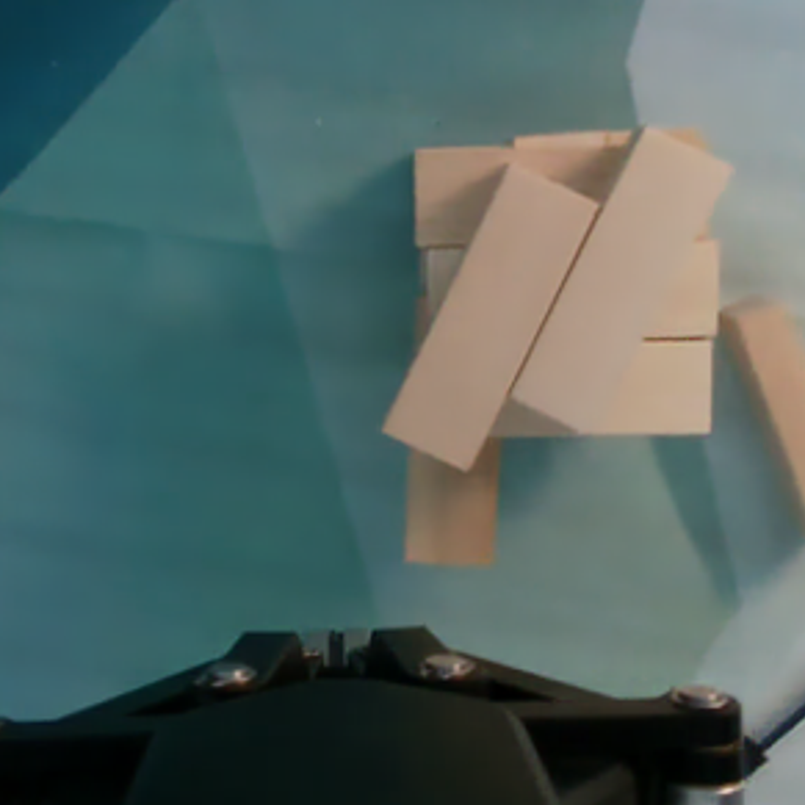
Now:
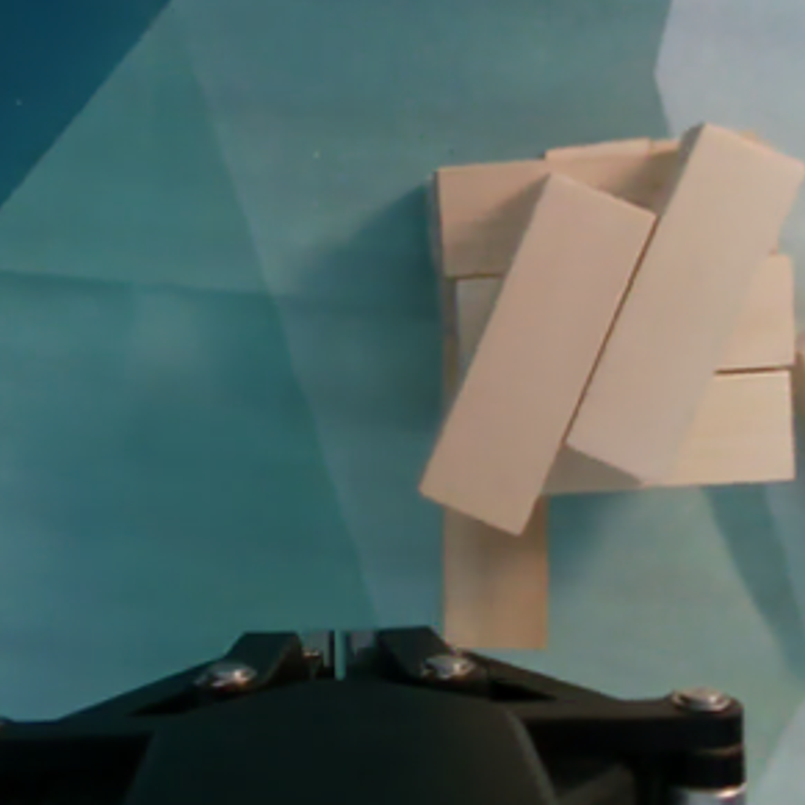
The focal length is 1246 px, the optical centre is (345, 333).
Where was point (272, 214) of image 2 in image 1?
[276, 176]
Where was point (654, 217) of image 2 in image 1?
[597, 205]
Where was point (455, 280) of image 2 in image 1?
[425, 249]
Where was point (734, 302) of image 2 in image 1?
[662, 281]
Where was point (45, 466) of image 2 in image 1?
[68, 390]
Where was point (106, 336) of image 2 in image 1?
[125, 278]
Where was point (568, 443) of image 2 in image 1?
[512, 396]
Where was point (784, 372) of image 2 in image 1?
[707, 341]
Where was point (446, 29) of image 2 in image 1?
[439, 15]
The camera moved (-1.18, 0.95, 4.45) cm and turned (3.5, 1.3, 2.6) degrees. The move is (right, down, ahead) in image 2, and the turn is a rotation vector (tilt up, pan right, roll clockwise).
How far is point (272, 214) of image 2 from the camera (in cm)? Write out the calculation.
In image 1: (276, 176)
Lens distortion: small
Corrected for the turn = (276, 176) rotated by (-3.5, -1.3, -2.6) degrees = (243, 257)
Parallax in y = 257 - 214 = 43 px
Pixels from centre = 257 - 333 = -76 px
Depth = (focal length · move down - pixels from centre · move ahead) / parallax = (1246 · 0.95 - (-76) · 4.45) / 43 = (1183.7 - (-338.2)) / 43 = 1521.9 / 43 = 35.4 cm
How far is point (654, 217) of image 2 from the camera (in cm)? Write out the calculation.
In image 1: (597, 205)
Lens distortion: small
Corrected for the turn = (597, 205) rotated by (-3.5, -1.3, -2.6) degrees = (562, 271)
Parallax in x = 562 - 654 = -92 px
Pixels from centre = 562 - 345 = 217 px
Depth = (focal length · move right - pixels from centre · move ahead) / parallax = (1246 · (-1.18) - 217 · 4.45) / (-92) = (-1470.28 - 965.65) / (-92) = -2435.93 / (-92) = 26.5 cm
